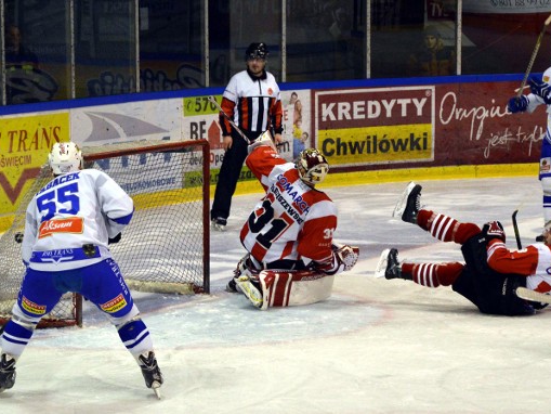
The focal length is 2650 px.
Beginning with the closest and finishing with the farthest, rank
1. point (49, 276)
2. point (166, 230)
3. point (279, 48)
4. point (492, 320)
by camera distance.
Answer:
1. point (49, 276)
2. point (492, 320)
3. point (166, 230)
4. point (279, 48)

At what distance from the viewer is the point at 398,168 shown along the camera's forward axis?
2822cm

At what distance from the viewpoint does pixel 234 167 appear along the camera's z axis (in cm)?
2261

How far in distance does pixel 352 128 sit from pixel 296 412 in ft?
50.3

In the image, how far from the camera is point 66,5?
24.2 metres

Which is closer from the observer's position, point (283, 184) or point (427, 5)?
point (283, 184)

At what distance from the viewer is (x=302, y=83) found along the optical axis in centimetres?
2713

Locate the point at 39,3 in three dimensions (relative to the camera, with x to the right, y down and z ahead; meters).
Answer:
(-2.13, -1.83, 23.93)

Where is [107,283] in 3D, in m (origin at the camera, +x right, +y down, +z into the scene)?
(-0.80, 0.36, 12.65)

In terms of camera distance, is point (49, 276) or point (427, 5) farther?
point (427, 5)

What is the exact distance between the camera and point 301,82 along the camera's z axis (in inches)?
1070

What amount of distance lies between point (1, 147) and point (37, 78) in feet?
6.55

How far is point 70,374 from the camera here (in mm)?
13867

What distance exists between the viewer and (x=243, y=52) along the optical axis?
2761 centimetres

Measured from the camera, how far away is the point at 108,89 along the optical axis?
82.3 ft

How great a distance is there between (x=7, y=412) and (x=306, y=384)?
1700 mm

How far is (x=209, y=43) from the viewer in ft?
88.0

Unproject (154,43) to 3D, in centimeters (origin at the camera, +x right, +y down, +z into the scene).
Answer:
(-119, -160, 2611)

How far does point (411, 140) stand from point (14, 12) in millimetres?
6220

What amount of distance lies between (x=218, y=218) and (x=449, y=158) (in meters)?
6.76

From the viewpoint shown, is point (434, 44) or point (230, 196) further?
point (434, 44)

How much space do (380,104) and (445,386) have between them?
1476 cm

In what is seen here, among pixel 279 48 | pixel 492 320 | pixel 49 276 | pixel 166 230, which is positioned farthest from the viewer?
pixel 279 48
